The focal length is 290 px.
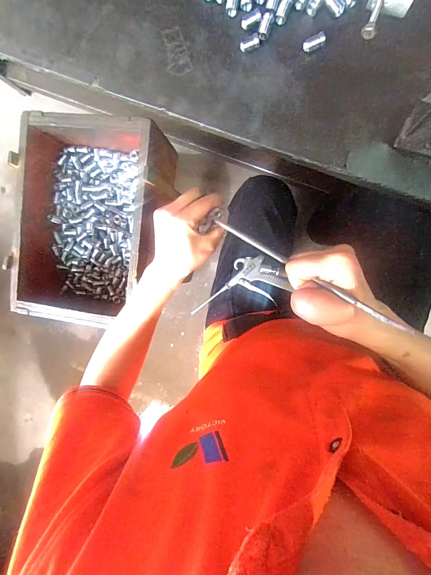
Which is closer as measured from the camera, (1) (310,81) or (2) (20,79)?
(1) (310,81)

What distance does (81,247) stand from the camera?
1.964 ft

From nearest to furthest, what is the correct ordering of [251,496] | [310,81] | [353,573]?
1. [353,573]
2. [251,496]
3. [310,81]

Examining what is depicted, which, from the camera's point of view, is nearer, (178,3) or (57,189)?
(178,3)

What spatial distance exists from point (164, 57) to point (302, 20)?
0.186m

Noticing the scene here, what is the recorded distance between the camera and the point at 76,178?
580 mm

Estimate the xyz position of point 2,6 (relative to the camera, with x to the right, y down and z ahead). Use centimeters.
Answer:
(-32.0, -42.1, 42.9)

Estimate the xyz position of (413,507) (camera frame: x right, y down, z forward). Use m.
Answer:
(0.111, 0.124, 0.162)

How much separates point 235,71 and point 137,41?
0.147m

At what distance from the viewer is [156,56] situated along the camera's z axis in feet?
1.311

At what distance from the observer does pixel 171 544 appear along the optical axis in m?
0.168

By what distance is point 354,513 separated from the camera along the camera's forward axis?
16.3cm

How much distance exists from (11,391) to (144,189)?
4.014 feet

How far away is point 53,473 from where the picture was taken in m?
0.235

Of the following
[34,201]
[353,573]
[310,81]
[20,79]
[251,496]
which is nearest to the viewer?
[353,573]

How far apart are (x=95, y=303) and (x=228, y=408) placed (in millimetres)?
485

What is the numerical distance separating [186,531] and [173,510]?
0.60 inches

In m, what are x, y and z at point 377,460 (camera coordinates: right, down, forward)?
(0.105, 0.112, 0.186)

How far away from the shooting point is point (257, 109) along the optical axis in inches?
15.09

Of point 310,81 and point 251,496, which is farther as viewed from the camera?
point 310,81

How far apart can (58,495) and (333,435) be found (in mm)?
210

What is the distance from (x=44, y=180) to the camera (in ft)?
1.807

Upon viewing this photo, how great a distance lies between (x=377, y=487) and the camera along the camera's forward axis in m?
0.170
